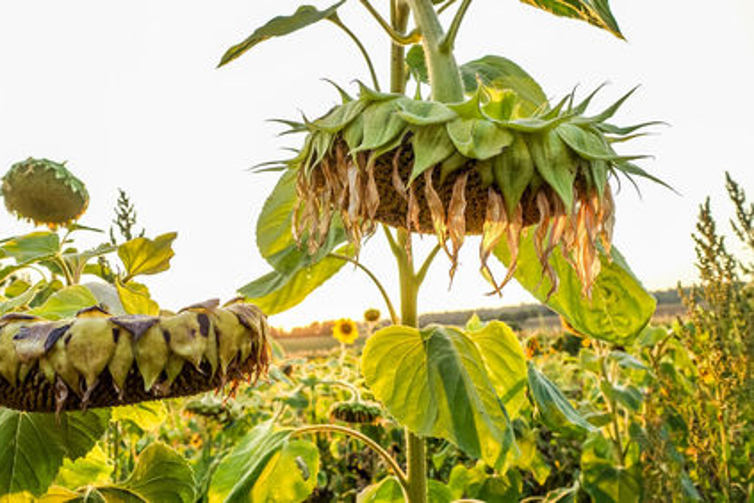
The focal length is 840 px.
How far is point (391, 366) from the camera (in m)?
0.71
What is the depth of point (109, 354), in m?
0.58
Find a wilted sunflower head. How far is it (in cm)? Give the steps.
Location: (464, 173)
Edges: (286, 163), (649, 177)
Span in the image = sqrt((649 - 286)^2 + (177 - 163)^2) = 363 px
True span ≈ 25.0 cm
Distance from the camera = focal length * true span / span in the image = 840 * 25.0 / 363 = 57.9 cm
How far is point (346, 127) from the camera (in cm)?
59.4
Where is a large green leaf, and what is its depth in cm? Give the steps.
Location: (569, 300)
Edges: (494, 248), (647, 321)
Span in the image = sqrt((647 - 494)^2 + (321 - 248)^2) = 170 px
True span ≈ 15.1 cm
Distance from the camera = focal length * true span / span in the image = 840 * 15.1 / 170 = 74.6 cm
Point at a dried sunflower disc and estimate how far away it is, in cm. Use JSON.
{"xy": [114, 355], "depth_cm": 58.0}
